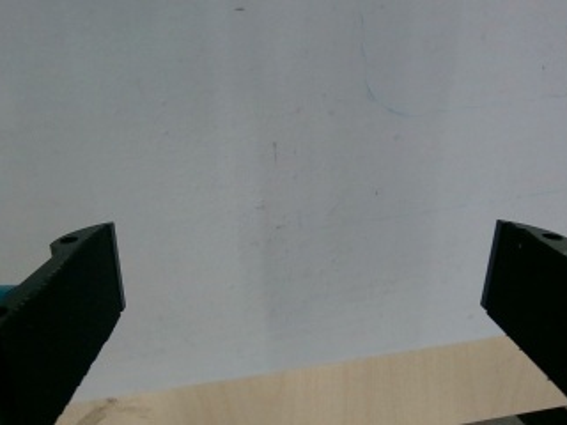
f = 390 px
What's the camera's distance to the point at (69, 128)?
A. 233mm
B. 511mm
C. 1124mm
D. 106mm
A. 233mm
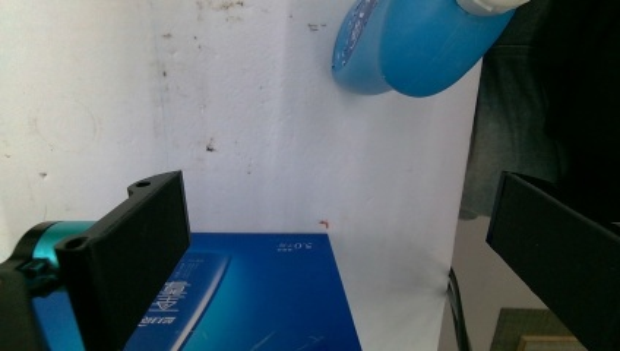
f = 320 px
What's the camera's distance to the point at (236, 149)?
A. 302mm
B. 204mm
A. 302mm
